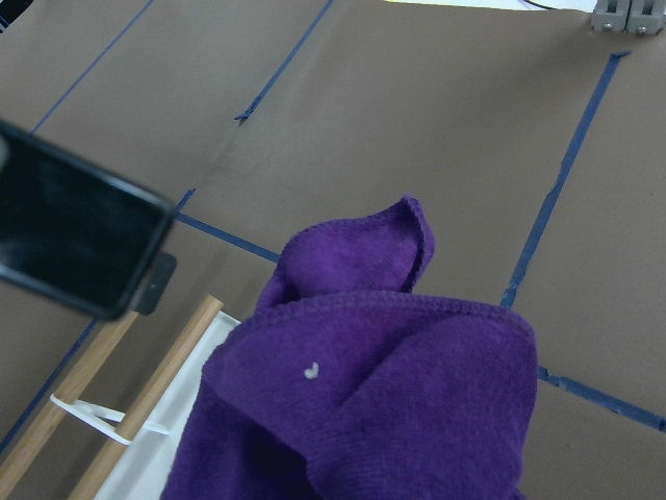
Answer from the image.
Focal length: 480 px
**From the camera's point of view, which is nearer: pixel (18, 67) or pixel (433, 192)?**
pixel (433, 192)

**distance camera pixel (494, 41)**
The camera is 56.3 centimetres from pixel (494, 41).

**Which sits further from the lens, pixel (336, 185) or pixel (589, 167)?**
Pixel (336, 185), it's more distant.

**Distance of pixel (336, 185) relative to pixel (494, 41)?**
I get 25.5 centimetres.

**Tell me the distance between pixel (18, 67) and pixel (589, 167).**
They're about 103.7 centimetres apart.

**How far off is pixel (247, 119) from whoever took this picture?**
64.0 centimetres.

